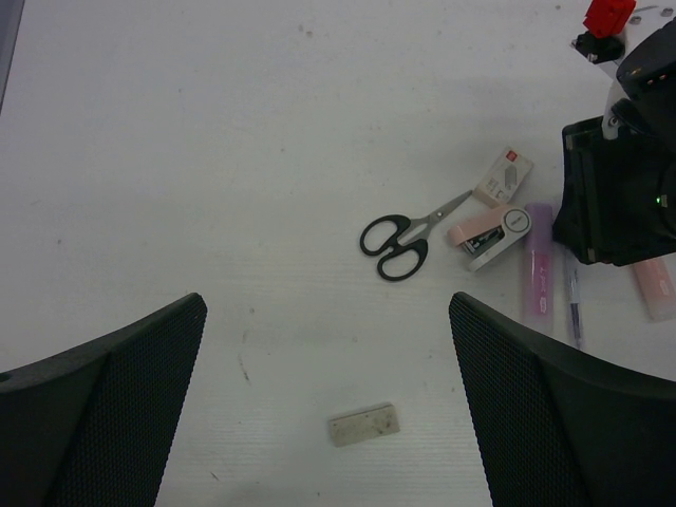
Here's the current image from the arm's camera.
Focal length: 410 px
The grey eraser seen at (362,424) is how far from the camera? 32.8 centimeters
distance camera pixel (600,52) 24.9 centimeters
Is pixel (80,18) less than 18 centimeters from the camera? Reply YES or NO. NO
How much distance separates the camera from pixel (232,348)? 35.1 centimeters
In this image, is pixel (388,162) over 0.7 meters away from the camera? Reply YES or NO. NO
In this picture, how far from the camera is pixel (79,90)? 41.0 centimeters
